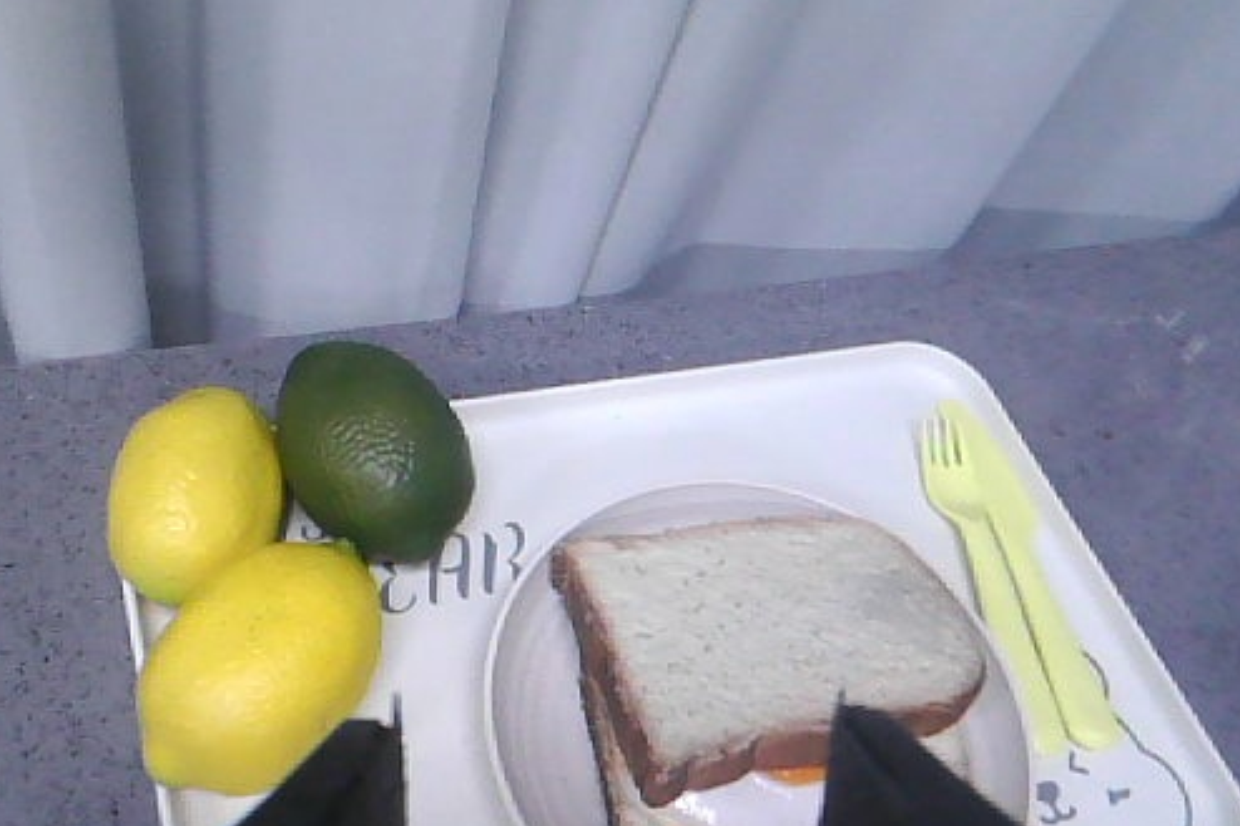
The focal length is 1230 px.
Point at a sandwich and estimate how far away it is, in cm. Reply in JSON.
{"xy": [721, 633], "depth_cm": 41.4}
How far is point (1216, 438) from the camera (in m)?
0.590
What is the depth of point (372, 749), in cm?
10.7
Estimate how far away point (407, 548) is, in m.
0.427
